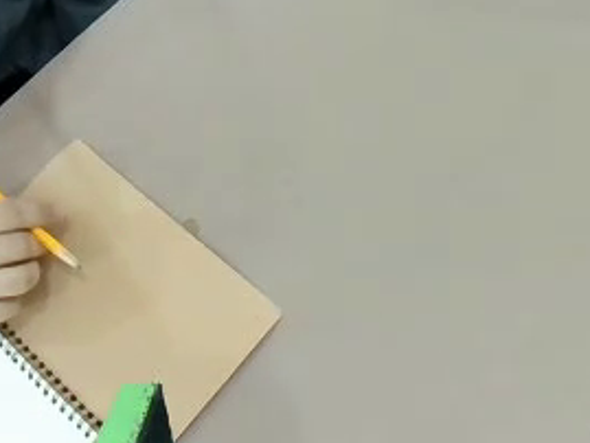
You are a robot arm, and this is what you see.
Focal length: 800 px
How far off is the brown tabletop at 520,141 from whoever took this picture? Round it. about 20 inches
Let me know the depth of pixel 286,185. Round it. about 21 inches
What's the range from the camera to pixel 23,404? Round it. about 20 inches
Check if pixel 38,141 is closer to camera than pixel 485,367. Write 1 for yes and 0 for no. 0
